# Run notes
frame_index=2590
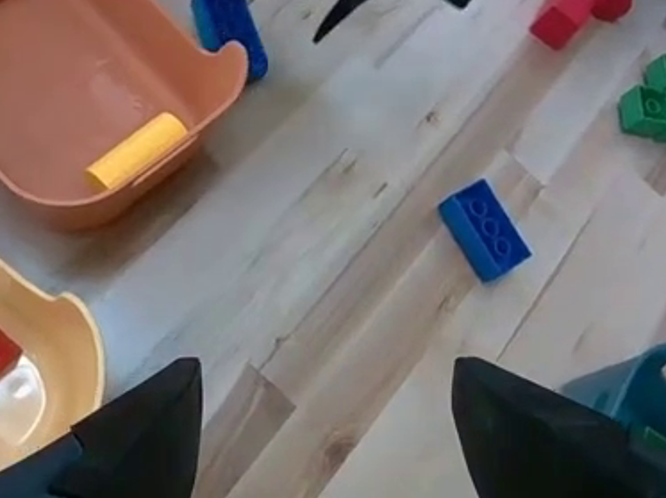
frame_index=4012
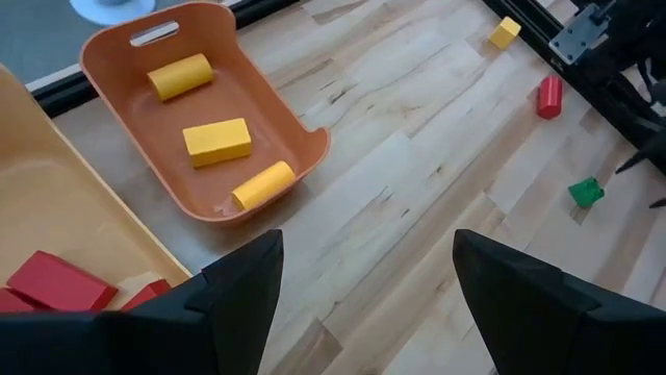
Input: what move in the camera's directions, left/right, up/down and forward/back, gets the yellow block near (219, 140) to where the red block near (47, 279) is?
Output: Left: 0.105 m, then down: 0.116 m, then back: 0.077 m
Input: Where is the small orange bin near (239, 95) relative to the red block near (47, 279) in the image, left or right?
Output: Right
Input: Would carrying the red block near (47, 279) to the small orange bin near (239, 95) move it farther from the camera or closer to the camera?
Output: Farther
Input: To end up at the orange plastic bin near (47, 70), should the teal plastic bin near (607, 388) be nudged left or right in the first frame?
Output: Left
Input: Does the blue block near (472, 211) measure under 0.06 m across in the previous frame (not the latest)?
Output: Yes
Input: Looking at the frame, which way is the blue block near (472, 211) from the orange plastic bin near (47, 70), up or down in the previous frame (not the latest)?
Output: Down
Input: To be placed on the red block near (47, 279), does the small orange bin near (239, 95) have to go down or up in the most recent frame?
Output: Down
